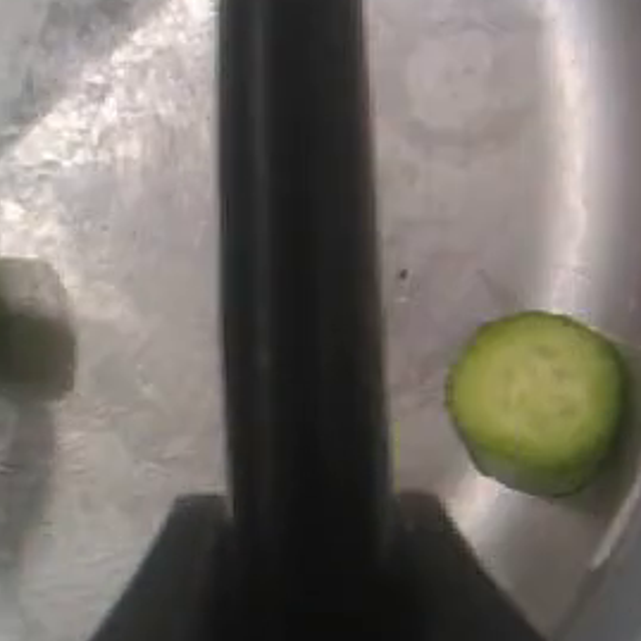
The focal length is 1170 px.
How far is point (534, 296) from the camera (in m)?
0.202
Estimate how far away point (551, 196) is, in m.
0.205
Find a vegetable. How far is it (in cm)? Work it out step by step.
Location: (537, 382)
Edge pixels: (497, 476), (574, 323)
Size in the image = √((574 - 497)² + (476 - 323)²) = 171 px
Real size ≈ 2.8 cm
Depth = focal length × real size / size in the image = 1170 × 2.8 / 171 = 19.2 cm
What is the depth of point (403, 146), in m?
0.212
